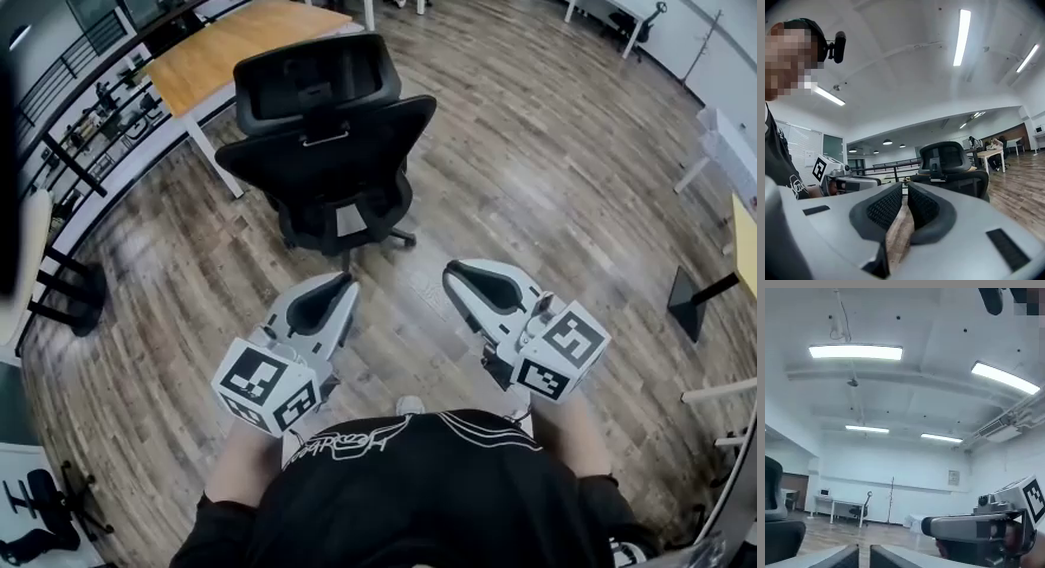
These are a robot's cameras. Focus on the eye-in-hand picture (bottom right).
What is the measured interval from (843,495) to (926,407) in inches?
151.33

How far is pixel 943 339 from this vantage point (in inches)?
107.37

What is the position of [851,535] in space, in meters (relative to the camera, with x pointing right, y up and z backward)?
(-1.178, -2.545, -2.871)

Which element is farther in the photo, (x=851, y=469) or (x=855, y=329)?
(x=851, y=469)

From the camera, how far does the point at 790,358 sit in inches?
106.98

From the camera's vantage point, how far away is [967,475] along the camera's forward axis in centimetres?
576.0

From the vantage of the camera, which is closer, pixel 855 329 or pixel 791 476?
pixel 855 329

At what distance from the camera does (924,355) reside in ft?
9.969

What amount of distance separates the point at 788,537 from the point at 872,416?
15.234ft

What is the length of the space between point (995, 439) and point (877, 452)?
3.809 meters

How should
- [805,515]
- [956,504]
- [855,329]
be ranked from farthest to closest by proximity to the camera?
[956,504] > [805,515] > [855,329]

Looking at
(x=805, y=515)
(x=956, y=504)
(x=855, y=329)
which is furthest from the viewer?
(x=956, y=504)

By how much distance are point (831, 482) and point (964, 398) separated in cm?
475.8

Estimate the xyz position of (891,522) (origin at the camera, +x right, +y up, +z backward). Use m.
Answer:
(-0.341, -3.176, -4.537)

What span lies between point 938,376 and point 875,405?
73.21 inches

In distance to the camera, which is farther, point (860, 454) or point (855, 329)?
point (860, 454)

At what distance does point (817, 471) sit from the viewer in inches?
177.61

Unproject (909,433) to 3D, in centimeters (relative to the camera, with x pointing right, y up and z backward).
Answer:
(16.0, -18.8, -544.4)

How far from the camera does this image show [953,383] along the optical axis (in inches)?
139.48

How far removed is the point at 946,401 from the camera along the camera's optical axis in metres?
4.109

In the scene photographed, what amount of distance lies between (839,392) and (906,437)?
9.288 feet

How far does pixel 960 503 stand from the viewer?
5306mm

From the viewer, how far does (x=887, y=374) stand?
3331mm
